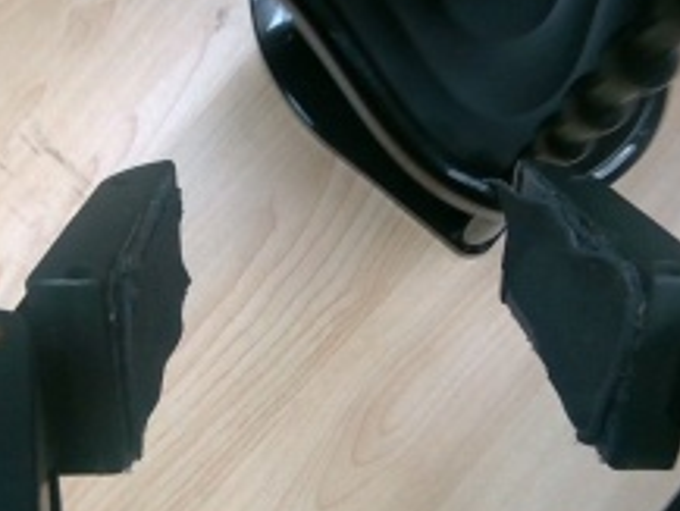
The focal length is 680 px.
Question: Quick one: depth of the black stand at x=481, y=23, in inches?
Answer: Roughly 11 in

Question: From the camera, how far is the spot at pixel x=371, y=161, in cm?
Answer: Roughly 37 cm

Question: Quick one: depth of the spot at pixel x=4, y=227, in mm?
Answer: Roughly 384 mm

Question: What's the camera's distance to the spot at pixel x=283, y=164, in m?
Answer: Roughly 0.39 m

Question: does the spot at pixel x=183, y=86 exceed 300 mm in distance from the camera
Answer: Yes

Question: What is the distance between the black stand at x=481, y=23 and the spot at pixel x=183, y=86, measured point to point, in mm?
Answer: Roughly 195 mm

